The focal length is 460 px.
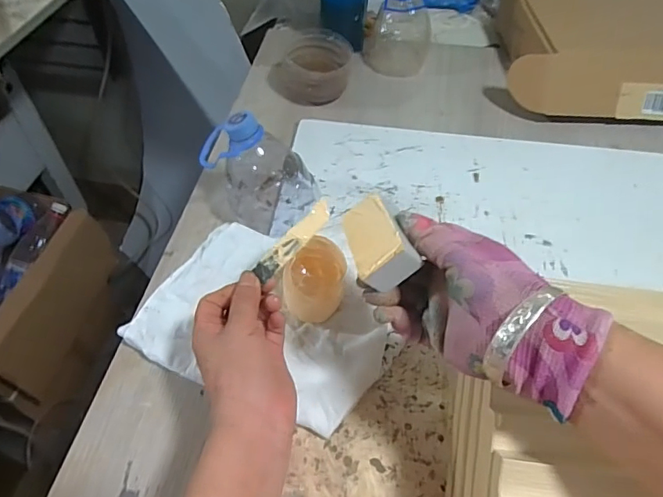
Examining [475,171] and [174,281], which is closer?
[174,281]

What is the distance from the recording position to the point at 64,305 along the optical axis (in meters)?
1.14

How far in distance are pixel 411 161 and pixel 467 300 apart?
0.39m

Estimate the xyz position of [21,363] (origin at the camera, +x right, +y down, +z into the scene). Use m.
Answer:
(-0.694, 0.258, 1.031)

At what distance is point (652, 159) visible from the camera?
62.6 cm

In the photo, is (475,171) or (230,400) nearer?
(230,400)

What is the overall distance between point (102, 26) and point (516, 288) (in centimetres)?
127.2

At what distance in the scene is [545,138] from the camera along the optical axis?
0.66 meters

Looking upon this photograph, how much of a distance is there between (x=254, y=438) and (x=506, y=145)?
1.732 ft

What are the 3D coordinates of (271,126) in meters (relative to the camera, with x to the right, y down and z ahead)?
(-0.086, -0.176, 0.665)

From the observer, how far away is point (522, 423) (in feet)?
0.89

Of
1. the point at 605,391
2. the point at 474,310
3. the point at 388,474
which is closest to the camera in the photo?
the point at 605,391

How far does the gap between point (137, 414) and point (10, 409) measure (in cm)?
95.0

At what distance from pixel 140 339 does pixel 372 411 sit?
0.726 feet

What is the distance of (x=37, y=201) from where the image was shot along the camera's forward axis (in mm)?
1136

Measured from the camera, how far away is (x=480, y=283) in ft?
0.82

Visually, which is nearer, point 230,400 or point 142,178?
point 230,400

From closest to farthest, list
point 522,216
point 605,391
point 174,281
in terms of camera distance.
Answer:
point 605,391, point 174,281, point 522,216

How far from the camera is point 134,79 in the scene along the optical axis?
4.359ft

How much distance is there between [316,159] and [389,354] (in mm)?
290

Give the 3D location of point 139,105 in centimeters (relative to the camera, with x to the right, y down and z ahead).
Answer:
(-58.3, -43.2, 139.6)

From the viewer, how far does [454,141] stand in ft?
2.10

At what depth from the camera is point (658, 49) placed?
2.198 feet
